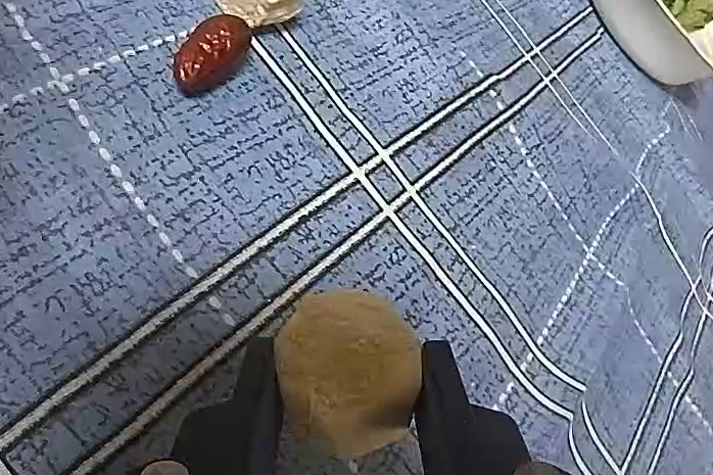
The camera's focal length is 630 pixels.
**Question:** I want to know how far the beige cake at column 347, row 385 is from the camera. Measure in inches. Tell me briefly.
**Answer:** That's 4.0 inches.

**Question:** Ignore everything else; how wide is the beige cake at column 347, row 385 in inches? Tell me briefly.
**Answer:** roughly 1.0 inches

